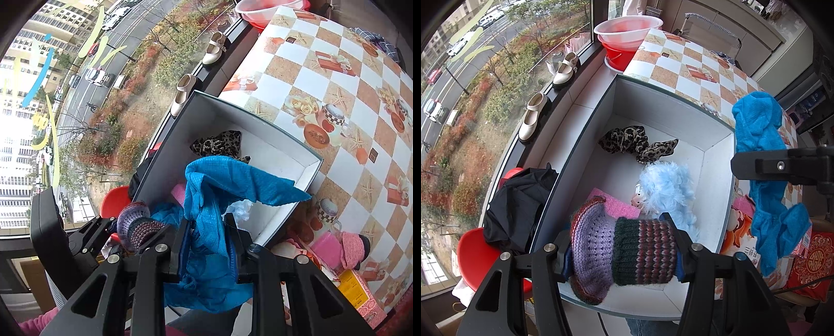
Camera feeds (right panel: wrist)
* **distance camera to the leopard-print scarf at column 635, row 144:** 22.2 cm
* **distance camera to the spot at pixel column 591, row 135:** 20.3 cm
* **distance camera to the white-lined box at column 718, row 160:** 23.0 cm
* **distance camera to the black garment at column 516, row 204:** 37.4 cm
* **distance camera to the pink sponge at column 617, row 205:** 20.2 cm
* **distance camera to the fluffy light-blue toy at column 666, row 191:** 17.7 cm
